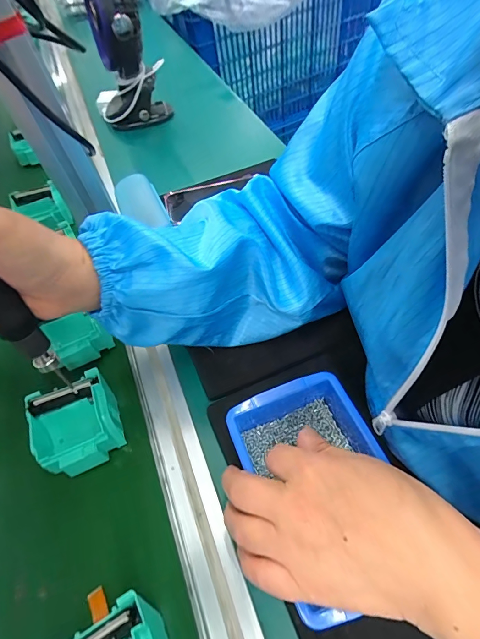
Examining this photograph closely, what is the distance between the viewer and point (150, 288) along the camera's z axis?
0.848 ft

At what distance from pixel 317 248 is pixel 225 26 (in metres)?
1.000

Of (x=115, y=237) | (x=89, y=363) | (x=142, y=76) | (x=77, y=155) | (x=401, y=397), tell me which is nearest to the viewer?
(x=401, y=397)

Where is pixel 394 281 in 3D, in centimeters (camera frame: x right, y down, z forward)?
(9.8, -2.4, 22.2)

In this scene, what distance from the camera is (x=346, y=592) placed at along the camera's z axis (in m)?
0.191

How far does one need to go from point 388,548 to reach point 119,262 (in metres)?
0.249

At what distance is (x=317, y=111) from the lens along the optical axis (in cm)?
29.2

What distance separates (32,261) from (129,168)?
0.542m

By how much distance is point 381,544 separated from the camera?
0.615 ft

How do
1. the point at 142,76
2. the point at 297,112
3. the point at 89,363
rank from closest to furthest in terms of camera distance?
the point at 89,363 → the point at 142,76 → the point at 297,112

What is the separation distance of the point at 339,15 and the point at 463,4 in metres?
1.259

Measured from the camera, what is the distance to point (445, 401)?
0.734 ft

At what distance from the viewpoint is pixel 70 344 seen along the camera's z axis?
1.239 ft

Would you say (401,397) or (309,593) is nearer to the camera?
(309,593)

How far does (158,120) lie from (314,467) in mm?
707

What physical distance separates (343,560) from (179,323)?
0.646 ft

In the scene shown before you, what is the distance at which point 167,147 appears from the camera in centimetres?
71.0

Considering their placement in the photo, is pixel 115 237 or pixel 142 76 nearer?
pixel 115 237

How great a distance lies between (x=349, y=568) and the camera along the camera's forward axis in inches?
7.47

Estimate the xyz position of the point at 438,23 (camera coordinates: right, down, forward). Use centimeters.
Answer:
(9.5, -14.2, 17.1)

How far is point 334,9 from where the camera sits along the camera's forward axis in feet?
3.591

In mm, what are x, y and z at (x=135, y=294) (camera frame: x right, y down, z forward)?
(-78, -18, 261)

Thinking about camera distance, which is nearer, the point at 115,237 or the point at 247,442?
the point at 115,237
